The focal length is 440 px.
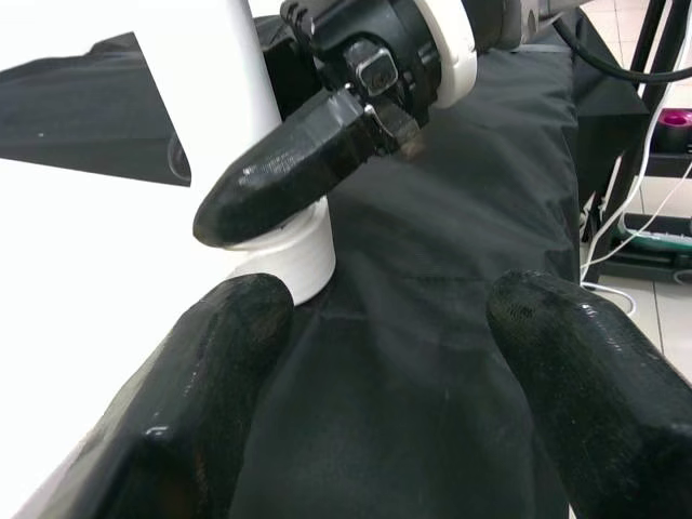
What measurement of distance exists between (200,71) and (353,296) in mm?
116

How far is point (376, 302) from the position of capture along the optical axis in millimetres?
206

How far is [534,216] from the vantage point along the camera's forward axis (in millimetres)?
230

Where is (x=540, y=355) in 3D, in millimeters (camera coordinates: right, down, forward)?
(33, 17, 78)

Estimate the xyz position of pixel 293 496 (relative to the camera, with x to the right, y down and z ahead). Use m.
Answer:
(-0.020, 0.080, 0.147)

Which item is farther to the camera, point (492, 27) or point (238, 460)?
point (492, 27)

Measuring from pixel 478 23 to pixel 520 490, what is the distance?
15.2cm

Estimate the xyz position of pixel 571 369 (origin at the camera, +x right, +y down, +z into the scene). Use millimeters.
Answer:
(34, 17, 69)

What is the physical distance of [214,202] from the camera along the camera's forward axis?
140mm

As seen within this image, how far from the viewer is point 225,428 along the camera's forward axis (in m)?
0.07

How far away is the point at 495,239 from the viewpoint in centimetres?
22.1

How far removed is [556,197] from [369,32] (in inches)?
6.10

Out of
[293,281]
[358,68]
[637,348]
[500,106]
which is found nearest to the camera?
[637,348]

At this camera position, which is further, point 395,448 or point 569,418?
point 395,448

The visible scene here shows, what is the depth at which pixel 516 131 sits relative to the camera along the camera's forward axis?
28.8 centimetres

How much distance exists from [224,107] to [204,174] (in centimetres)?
2.4

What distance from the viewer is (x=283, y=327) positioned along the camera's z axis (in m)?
0.10

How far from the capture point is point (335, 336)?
0.19 m

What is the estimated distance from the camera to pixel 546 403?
76mm

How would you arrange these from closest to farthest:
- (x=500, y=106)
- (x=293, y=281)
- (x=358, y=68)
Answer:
(x=358, y=68) < (x=293, y=281) < (x=500, y=106)

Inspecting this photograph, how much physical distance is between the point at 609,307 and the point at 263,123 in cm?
11.5

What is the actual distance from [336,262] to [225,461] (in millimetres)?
164

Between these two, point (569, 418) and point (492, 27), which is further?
point (492, 27)
